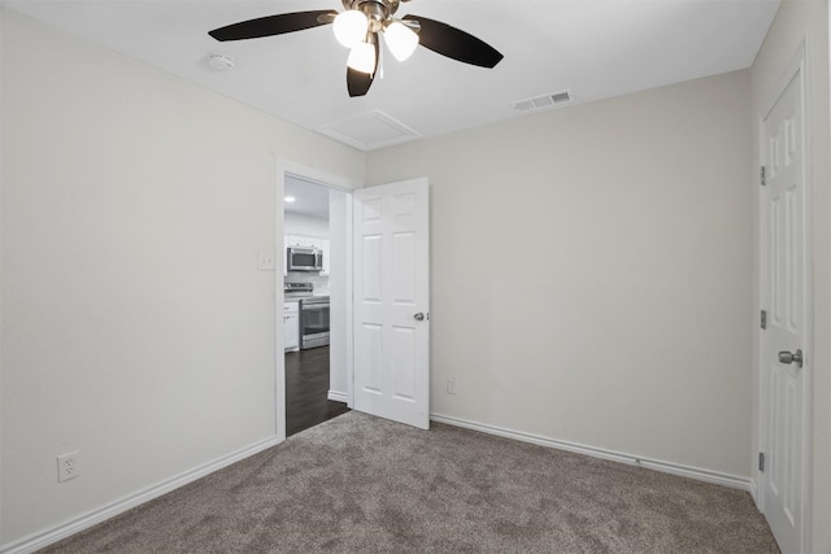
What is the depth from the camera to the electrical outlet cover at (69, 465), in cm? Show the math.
Edge pixels: (67, 453), (67, 481)
Actual size parallel to the image plane ~ 14.0 cm
Apparent size = 481 - 453 = 28 px
Focal length ~ 390 px
Depth = focal length * actual size / apparent size = 390 * 14.0 / 28 = 195.0 cm
